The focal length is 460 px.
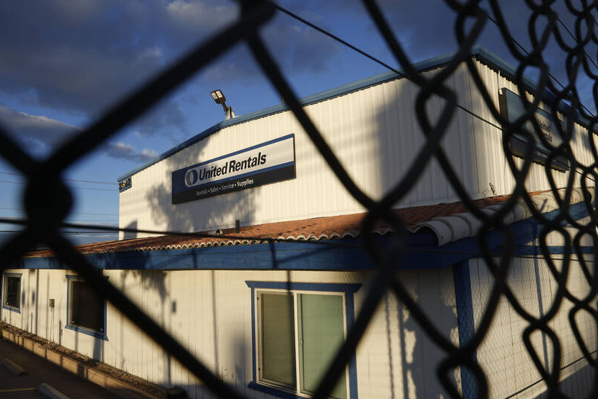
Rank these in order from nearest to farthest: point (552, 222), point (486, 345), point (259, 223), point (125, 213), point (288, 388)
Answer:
point (552, 222) → point (486, 345) → point (288, 388) → point (259, 223) → point (125, 213)

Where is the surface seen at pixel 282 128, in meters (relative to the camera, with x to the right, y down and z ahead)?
(-0.40, -1.69, 10.84)

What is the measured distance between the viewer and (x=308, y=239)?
19.1 ft

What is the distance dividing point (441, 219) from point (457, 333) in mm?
1384

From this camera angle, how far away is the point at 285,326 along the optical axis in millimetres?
6978

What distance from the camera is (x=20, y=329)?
15797mm

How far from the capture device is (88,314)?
11.9m

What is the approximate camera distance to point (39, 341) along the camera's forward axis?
13.9 m

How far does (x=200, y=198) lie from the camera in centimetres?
1286

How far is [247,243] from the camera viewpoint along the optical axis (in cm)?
681

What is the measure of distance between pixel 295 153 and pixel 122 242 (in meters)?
6.95

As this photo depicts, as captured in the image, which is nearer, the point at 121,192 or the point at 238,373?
the point at 238,373

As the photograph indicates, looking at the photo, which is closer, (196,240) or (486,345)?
(486,345)

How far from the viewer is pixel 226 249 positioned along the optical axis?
6.93 meters

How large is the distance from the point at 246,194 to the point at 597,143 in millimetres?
9660

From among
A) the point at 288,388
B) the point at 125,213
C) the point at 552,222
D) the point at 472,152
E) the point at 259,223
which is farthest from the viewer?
the point at 125,213

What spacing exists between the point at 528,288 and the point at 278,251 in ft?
12.1

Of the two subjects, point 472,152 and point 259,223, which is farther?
point 259,223

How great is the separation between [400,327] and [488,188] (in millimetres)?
3437

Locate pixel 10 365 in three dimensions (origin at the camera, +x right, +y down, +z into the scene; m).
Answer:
(-7.31, 4.20, 11.11)

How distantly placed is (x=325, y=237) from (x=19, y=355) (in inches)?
475

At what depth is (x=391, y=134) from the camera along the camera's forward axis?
360 inches

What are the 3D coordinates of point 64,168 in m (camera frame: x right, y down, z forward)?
(-0.18, -0.02, 0.34)
